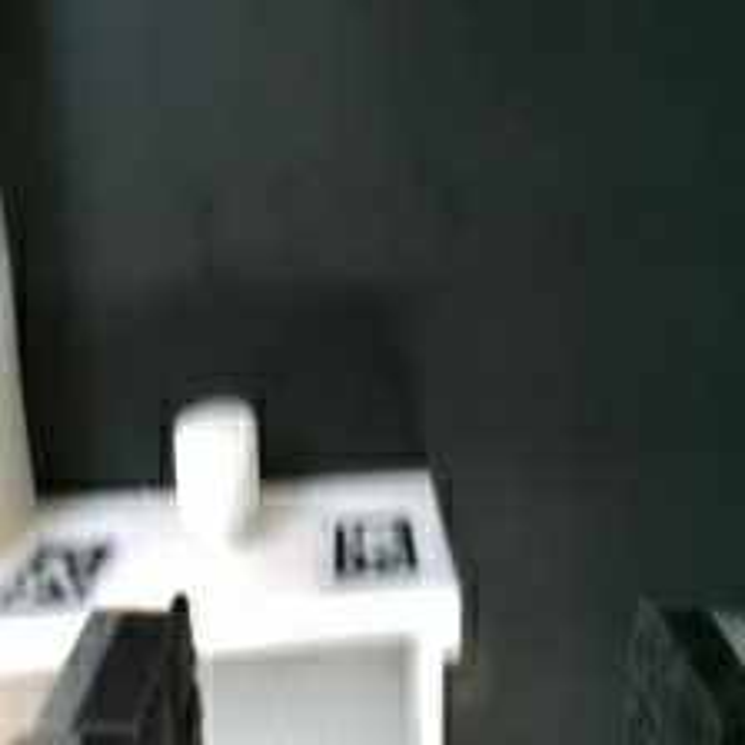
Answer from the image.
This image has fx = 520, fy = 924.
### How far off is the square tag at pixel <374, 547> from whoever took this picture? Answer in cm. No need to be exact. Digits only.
13

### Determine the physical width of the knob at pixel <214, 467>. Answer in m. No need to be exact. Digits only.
0.02

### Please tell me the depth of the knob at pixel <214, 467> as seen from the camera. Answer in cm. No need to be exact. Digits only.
12

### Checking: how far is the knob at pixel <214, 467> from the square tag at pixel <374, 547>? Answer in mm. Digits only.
39

